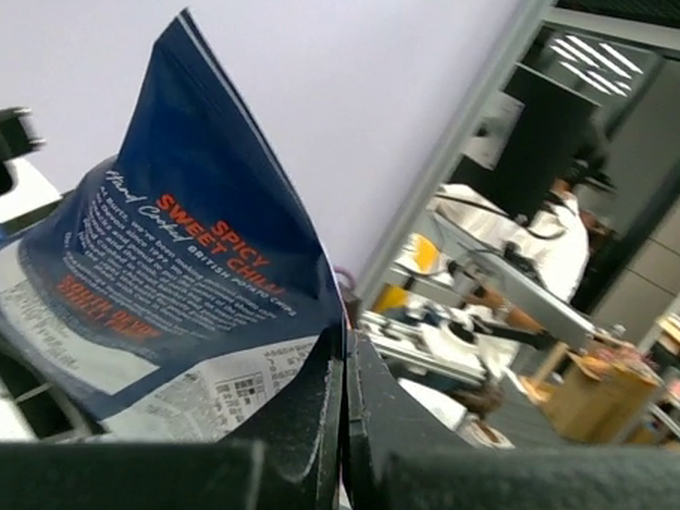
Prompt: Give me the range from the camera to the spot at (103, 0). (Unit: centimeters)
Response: 66.7

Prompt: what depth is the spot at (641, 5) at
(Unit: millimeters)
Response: 4572

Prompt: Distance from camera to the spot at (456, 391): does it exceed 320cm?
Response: nope

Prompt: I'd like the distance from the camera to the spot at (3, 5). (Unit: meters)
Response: 0.647

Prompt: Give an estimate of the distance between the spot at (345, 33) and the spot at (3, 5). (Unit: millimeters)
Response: 387

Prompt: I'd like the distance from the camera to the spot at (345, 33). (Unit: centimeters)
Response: 74.0

